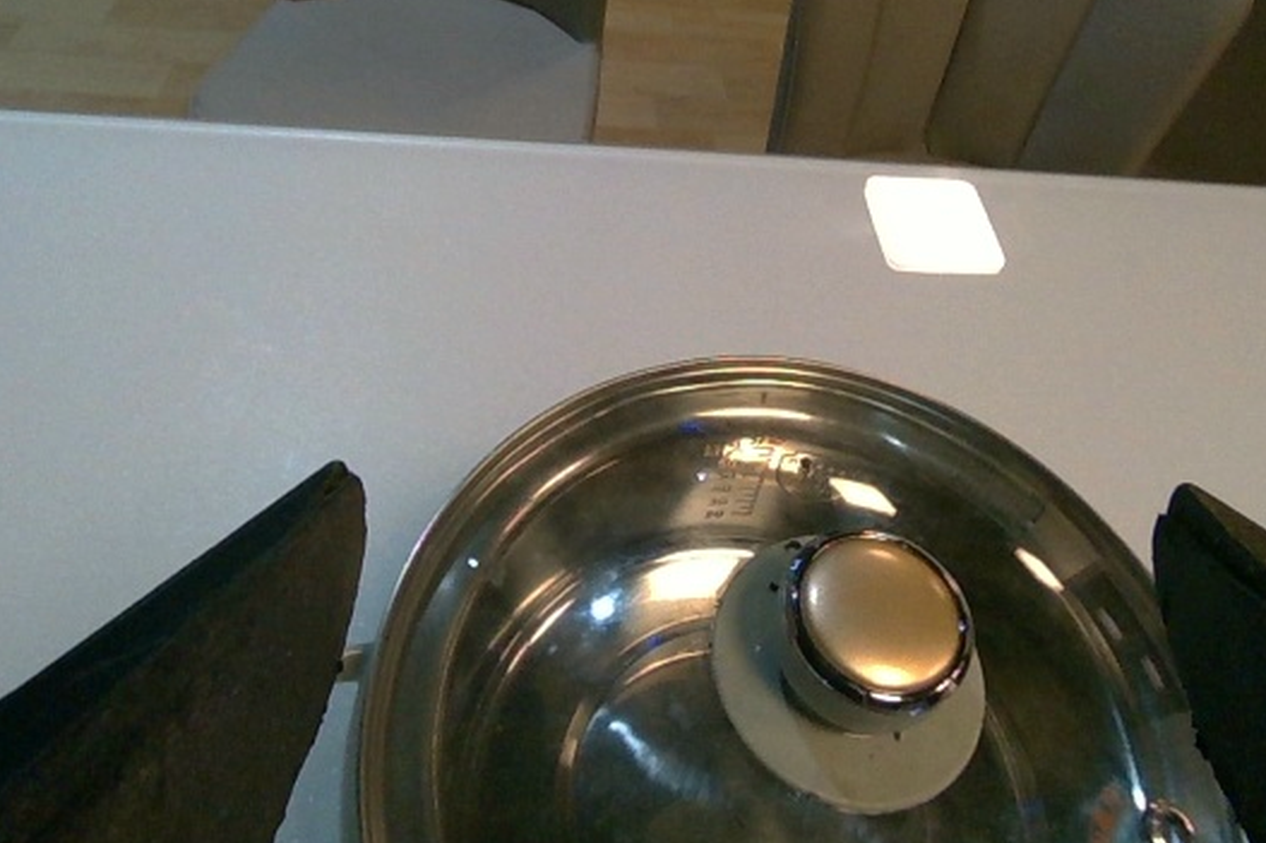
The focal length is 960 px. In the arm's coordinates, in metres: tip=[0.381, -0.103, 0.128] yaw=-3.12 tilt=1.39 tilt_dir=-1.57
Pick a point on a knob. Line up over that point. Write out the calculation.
Knob: at (875, 618)
Going straight down, the gripper lands: below the picture
Offset right in the picture: about 0.054 m
Offset up in the picture: about 0.056 m
Picture right, in the arm's axes = (cos(yaw), sin(yaw)) = (cos(-3.12), sin(-3.12)) = (-1.000, -0.022)
Picture up, in the arm's axes = (-sin(yaw), cos(yaw)) = (0.022, -1.000)
Move = offset right * picture right + offset up * picture up = 0.054 * (-1.000, -0.022) + 0.056 * (0.022, -1.000) = (-0.053, -0.057) m
Target = tip + move = (0.381, -0.103) + (-0.053, -0.057) = (0.328, -0.160) m
Length of the move = sqrt((-0.053)^2 + (-0.057)^2) = 0.078 m
Already lined up (within 0.02 m)? 0.078 >= 0.02, so no
